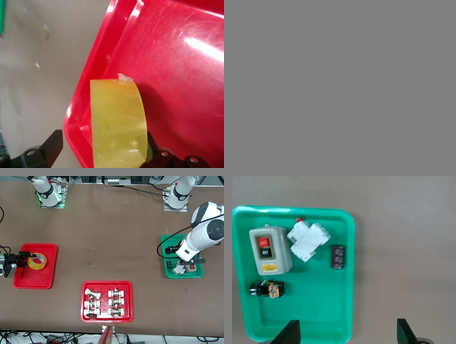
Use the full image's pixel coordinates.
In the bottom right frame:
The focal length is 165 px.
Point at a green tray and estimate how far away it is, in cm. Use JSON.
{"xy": [307, 317], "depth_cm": 43.1}
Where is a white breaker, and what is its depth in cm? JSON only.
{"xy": [307, 241], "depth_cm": 34.2}
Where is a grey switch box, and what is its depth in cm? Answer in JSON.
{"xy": [269, 249], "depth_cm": 33.0}
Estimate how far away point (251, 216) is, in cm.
35.4
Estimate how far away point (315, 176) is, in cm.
34.0
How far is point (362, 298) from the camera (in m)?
0.415
